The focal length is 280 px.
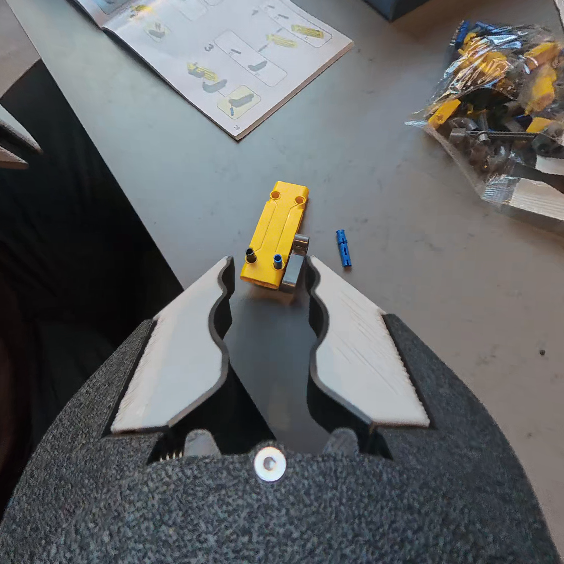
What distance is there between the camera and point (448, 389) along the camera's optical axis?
0.235 feet

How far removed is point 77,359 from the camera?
246mm

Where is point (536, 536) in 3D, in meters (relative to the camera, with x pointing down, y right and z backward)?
(0.043, 0.043, -0.047)

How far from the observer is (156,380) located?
0.070 metres

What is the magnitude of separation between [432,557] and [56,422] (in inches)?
3.02

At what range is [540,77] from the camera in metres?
0.178

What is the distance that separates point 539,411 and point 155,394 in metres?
0.184

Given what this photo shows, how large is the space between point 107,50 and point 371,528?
0.352m

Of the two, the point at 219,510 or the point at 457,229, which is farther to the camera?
the point at 457,229

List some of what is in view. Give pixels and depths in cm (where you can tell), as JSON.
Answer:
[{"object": "yellow block", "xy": [276, 233], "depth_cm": 16.6}, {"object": "grey table", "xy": [406, 315]}, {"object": "loose blue pin", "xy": [343, 247], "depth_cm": 17.1}]

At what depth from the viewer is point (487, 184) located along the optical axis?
0.181 metres

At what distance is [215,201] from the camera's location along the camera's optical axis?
19.0cm

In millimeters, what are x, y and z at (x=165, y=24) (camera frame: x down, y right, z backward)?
(-213, -98, -231)

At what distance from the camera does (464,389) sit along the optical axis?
0.236 feet

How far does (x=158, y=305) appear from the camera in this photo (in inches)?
12.54

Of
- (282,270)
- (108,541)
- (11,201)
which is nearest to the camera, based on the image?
(108,541)

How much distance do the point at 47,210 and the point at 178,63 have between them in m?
0.218

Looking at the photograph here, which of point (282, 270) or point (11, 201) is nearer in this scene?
point (282, 270)
